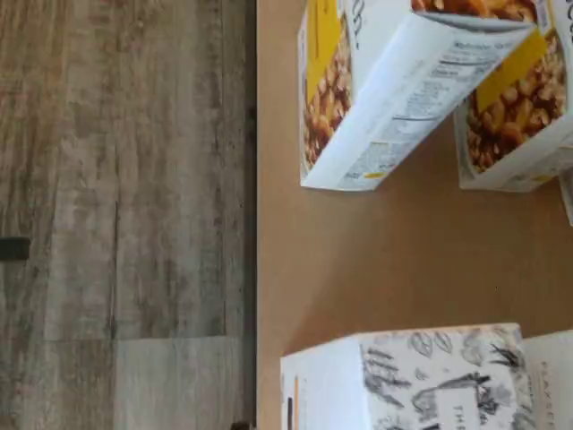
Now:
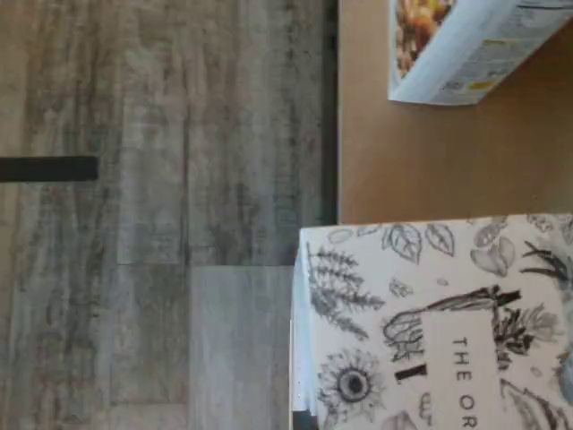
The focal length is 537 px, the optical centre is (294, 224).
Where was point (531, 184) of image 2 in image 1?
[422, 258]
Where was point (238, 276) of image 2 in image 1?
[164, 349]
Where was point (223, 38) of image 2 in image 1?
[154, 130]
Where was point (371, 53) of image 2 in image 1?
[284, 147]
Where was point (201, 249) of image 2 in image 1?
[128, 323]
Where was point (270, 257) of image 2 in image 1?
[195, 328]
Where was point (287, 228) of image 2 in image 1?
[212, 300]
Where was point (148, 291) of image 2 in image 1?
[74, 366]
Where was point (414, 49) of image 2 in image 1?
[317, 147]
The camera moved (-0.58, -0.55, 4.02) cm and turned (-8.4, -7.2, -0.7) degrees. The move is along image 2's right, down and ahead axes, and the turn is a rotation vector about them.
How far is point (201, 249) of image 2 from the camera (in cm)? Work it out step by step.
Match in image 1: (128, 323)
Lens distortion: small
Corrected for the turn = (128, 323) rotated by (8.4, 7.2, 0.7) degrees = (201, 240)
Disparity in y = 240 - 249 = -9 px, too small to triangulate
Estimated depth ≈ 39.8 cm
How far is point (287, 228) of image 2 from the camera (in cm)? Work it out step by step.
Match in image 1: (212, 300)
Lens distortion: small
Corrected for the turn = (212, 300) rotated by (8.4, 7.2, 0.7) degrees = (280, 220)
Disparity in y = 220 - 228 = -8 px, too small to triangulate
Estimated depth ≈ 40.6 cm
